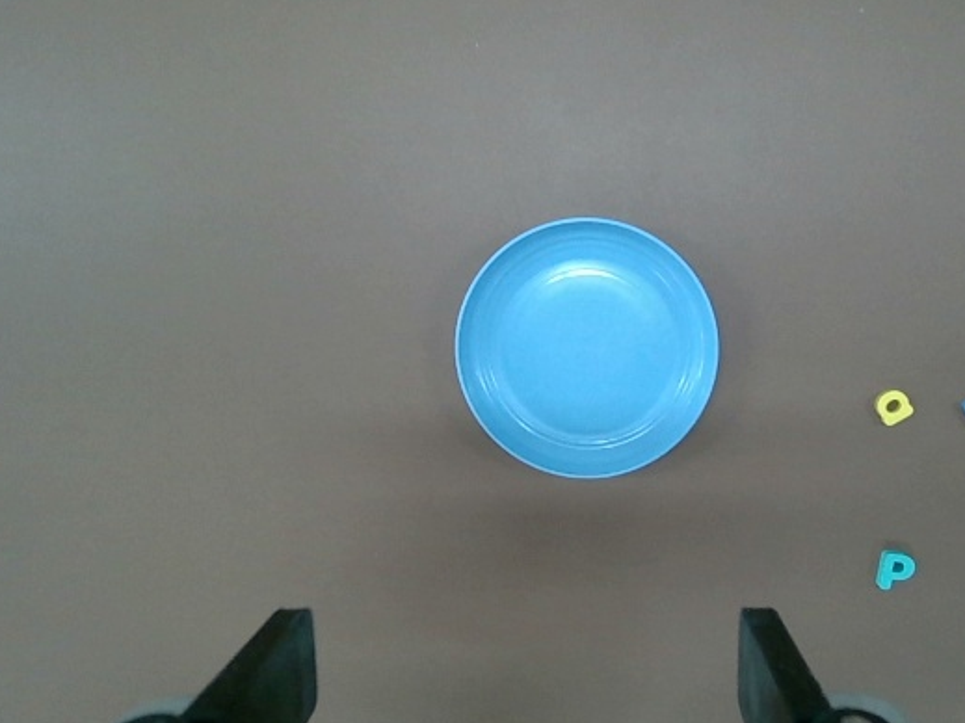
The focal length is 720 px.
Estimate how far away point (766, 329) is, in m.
0.56
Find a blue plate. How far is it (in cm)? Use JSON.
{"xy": [588, 348], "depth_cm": 56.1}
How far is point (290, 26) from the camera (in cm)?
54.4
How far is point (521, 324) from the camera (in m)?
0.56
